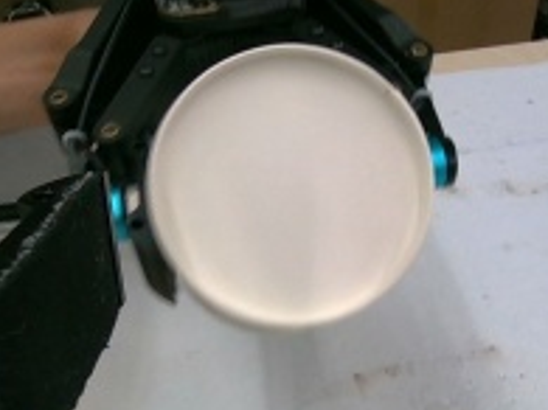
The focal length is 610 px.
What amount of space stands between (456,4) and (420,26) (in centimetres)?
12.1

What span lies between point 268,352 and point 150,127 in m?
0.169

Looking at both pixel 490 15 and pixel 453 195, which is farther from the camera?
pixel 490 15

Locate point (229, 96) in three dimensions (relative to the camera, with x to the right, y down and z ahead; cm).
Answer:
(-1.0, -2.4, 13.7)

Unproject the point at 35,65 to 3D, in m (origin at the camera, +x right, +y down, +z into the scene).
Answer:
(-0.127, -0.074, 0.336)

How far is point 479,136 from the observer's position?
468 millimetres

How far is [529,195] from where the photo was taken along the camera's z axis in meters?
0.400

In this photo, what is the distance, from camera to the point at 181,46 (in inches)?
8.05

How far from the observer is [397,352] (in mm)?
304

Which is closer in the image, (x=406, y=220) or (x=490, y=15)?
(x=406, y=220)

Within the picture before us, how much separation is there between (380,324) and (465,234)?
0.308ft

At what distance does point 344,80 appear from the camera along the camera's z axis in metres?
0.138

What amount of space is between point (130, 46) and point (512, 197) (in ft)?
0.935

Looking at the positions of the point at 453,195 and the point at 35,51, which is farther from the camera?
the point at 453,195

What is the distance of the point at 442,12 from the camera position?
178.1 centimetres

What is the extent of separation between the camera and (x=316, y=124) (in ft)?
0.451

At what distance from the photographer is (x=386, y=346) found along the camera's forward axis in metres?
0.307

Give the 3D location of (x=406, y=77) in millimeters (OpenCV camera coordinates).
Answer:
(43, -41, 196)

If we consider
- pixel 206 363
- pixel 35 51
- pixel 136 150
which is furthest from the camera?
pixel 35 51

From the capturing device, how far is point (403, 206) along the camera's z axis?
0.441ft

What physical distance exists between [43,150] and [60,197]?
1.802 m

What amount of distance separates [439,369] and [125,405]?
15.5 centimetres

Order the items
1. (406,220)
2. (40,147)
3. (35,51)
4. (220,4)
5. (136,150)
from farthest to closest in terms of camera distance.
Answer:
(40,147)
(35,51)
(220,4)
(136,150)
(406,220)
